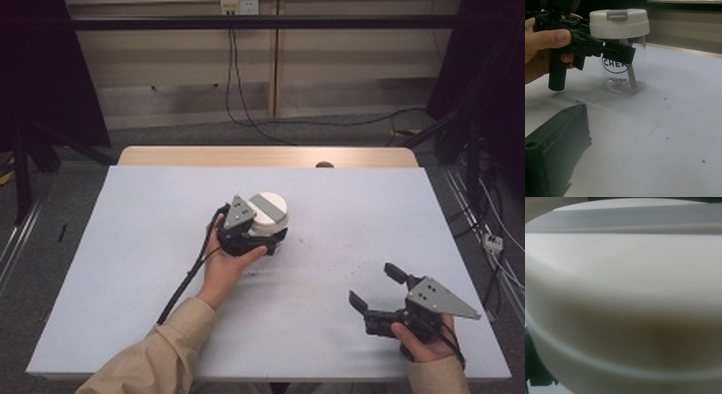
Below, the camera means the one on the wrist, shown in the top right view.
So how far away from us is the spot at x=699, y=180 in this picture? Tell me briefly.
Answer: 151 mm or so.
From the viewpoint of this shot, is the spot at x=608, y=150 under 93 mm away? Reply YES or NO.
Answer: NO
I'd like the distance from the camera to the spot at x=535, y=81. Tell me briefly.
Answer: Around 390 mm.
